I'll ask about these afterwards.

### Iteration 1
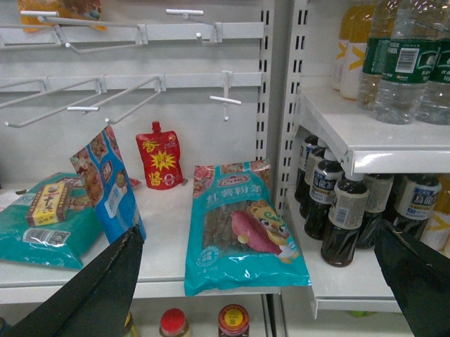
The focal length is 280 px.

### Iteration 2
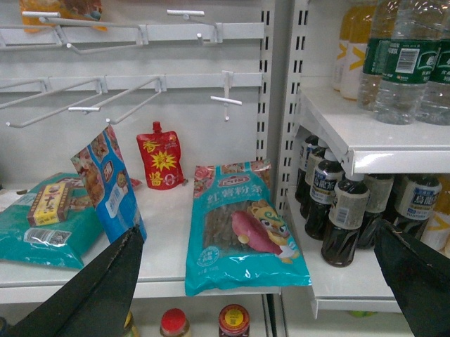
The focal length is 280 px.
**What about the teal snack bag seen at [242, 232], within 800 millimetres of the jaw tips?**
yes

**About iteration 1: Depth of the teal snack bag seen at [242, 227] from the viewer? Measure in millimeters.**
522 millimetres

